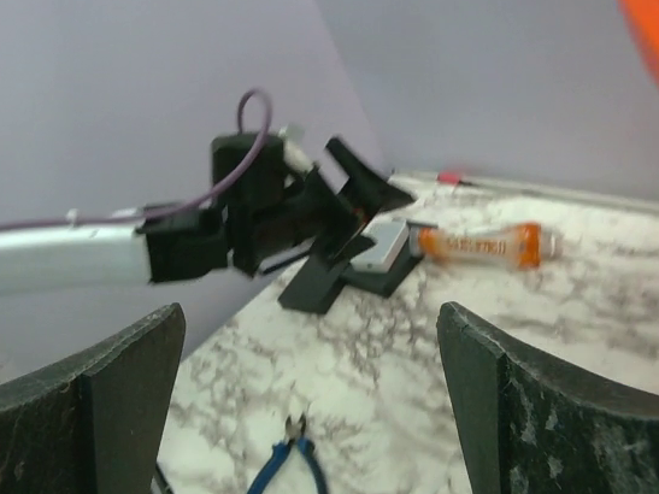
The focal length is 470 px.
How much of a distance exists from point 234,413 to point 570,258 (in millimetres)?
534

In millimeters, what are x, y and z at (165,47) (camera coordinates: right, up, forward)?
(-269, 327, 772)

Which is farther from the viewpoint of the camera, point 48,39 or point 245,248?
point 48,39

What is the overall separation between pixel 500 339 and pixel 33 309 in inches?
32.27

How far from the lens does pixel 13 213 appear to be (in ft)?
2.289

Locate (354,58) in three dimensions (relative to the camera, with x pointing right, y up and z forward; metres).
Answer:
(0.051, 0.377, 0.945)

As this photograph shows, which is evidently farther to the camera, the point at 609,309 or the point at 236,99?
the point at 236,99

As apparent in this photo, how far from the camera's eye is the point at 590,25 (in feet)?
1.907

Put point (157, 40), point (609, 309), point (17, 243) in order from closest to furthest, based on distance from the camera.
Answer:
point (17, 243) → point (609, 309) → point (157, 40)

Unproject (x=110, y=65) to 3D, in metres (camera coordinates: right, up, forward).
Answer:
(-0.341, 0.282, 0.730)

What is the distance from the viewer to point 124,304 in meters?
0.826

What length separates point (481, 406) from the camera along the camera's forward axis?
107 mm

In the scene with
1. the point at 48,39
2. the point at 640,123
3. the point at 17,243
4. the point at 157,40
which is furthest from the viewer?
the point at 157,40

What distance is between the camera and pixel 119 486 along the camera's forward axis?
0.102 metres

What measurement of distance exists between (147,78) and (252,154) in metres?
0.455

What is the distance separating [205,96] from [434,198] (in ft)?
1.521

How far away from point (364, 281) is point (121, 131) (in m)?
0.464

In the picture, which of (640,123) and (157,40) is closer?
(640,123)

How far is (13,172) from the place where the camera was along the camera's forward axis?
0.686m

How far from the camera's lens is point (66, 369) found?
93mm

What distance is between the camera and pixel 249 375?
755 mm

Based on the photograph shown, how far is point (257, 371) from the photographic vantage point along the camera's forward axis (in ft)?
2.470
